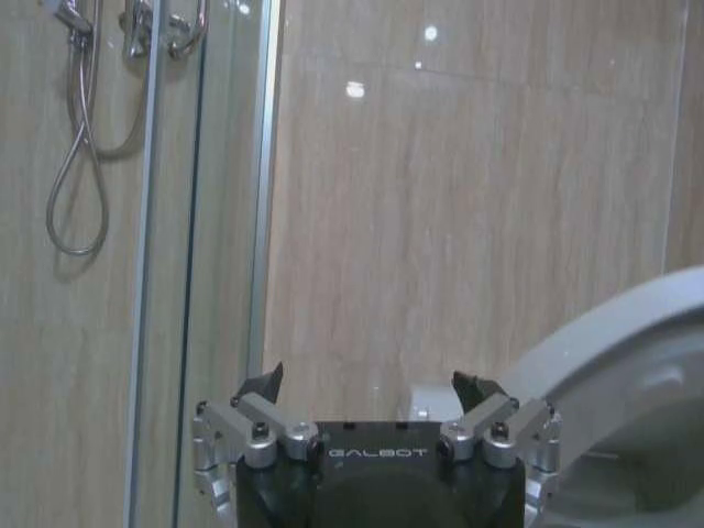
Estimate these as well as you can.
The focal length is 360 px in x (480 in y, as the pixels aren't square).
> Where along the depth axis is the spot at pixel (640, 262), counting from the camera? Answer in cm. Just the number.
89.1
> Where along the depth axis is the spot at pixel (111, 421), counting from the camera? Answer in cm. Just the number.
85.6
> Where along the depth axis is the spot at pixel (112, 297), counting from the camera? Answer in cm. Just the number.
86.3
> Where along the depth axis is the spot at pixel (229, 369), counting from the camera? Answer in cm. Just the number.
77.1
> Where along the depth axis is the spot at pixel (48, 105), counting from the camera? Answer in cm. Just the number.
86.4
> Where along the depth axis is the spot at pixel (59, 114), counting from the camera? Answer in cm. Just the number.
86.3
